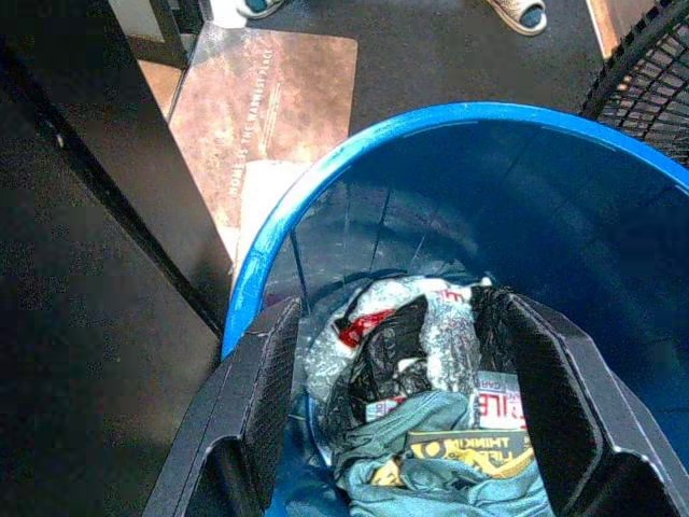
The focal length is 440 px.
Input: Of the clothes @ (420, 367) and the spot at (249, 66), which is a longer way from the camera? Tell me briefly.
Output: My answer is the spot at (249, 66).
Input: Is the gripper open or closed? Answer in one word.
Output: Open
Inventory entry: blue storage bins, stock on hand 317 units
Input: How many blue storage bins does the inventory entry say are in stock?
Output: The entry lists 317 units in stock.
Input: From where the camera stands, is the spot at (273, 42) or the spot at (483, 436) closer? Tell me briefly.
Output: Looks like the spot at (483, 436).
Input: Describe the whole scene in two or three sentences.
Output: A black two-fingered gripper is reaching into a round blue bin that holds crumpled plastic packaging and a teal cloth with a yellow print. A brown mat lies on the floor beyond the bin, and a pair of shoes can be seen at the top of the view. A black wire grille is on the right and a dark panel is on the left.
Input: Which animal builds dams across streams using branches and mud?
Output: The beaver
Input: Straight-line distance, the spot at (273, 42) to the clothes @ (420, 367)? Tell me briefly.
Output: It's about 915 mm.
Input: I'd like the distance from the camera to the spot at (651, 268). Tell me briefly.
Output: 306 mm or so.
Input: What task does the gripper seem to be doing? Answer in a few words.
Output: Handling cloth in a bin
